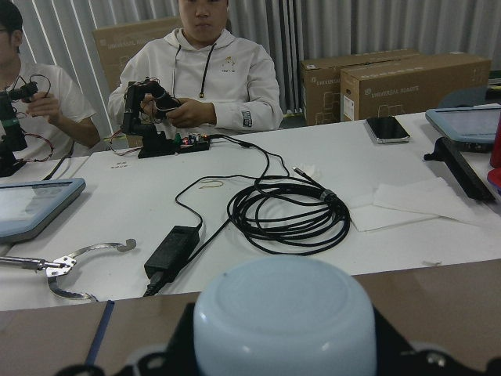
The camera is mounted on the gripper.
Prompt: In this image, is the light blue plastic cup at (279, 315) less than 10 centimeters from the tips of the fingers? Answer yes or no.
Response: yes

